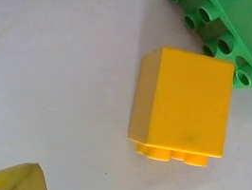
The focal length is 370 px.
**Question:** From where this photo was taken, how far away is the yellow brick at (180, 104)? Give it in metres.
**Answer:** about 0.143 m

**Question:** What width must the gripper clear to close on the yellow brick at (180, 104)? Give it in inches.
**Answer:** about 1.6 in

